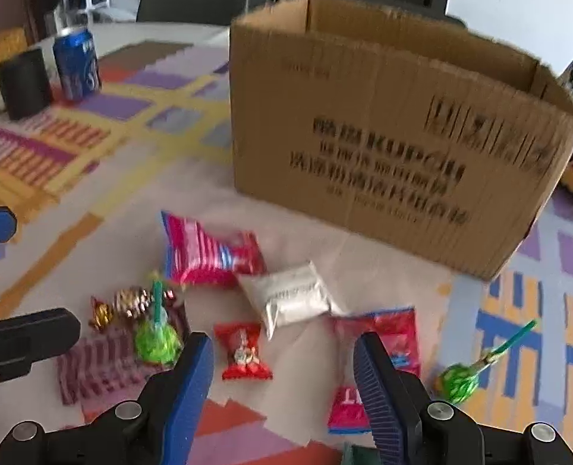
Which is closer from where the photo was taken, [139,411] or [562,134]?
[139,411]

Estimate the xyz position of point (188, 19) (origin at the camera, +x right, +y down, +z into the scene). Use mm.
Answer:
(-264, -583, 852)

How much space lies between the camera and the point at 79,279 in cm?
24.2

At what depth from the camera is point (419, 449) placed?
0.066 metres

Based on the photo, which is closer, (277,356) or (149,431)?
(149,431)

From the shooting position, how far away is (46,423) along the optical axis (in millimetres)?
164

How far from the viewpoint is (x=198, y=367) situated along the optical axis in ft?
0.324

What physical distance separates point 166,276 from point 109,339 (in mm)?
57

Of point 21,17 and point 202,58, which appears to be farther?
point 21,17

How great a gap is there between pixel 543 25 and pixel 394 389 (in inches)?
57.21

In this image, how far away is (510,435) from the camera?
0.067m

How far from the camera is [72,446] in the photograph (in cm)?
6.2

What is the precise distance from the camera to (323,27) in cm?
31.3

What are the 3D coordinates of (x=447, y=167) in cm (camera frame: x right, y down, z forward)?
(9.9, -4.0, 20.7)

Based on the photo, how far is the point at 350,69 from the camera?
195 millimetres

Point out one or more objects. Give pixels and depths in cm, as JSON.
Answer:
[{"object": "open cardboard box", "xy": [397, 130], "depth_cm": 20.8}, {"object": "pink bag", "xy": [207, 252], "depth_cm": 22.4}, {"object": "white packet", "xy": [292, 294], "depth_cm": 21.5}, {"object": "small red packet", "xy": [244, 350], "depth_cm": 19.6}, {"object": "green lollipop", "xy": [157, 338], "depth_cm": 18.4}, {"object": "black mug", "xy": [21, 83], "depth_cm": 39.9}]

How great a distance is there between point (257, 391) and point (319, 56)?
0.198 meters

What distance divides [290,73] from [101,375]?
21.8 cm
